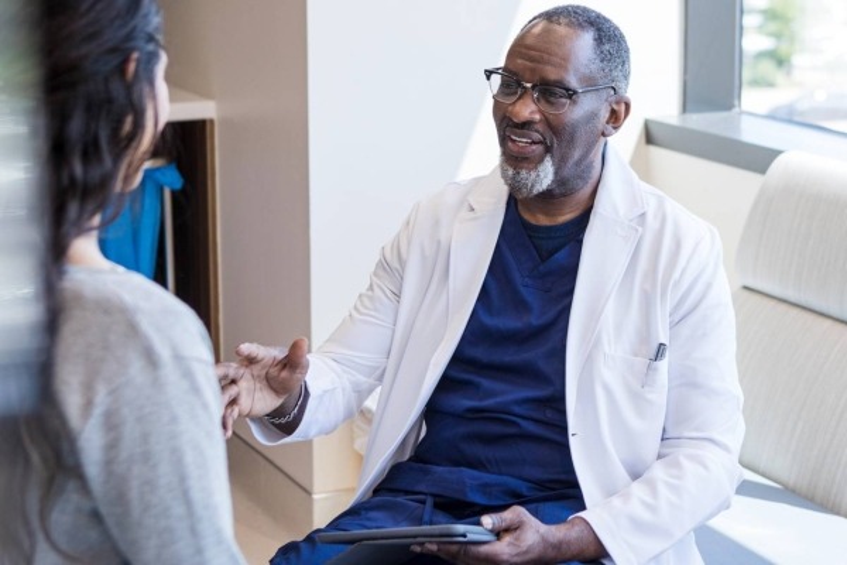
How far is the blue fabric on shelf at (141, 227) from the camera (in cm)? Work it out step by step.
Endpoints: (167, 162), (132, 270)
True span ≈ 28.1 cm
Span in pixels = √((167 − 132)² + (270 − 162)²) = 114 px
Focal length ≈ 2170 px
Depth = focal length × true span ÷ span in pixels = 2170 × 28.1 ÷ 114 = 534.9 cm
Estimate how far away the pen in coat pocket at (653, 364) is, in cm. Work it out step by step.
Endpoints: (663, 342), (643, 388)
True span ≈ 7.2 cm
Span in pixels = √((663 − 643)² + (388 − 342)²) = 50 px
Depth = focal length × true span ÷ span in pixels = 2170 × 7.2 ÷ 50 = 312.5 cm
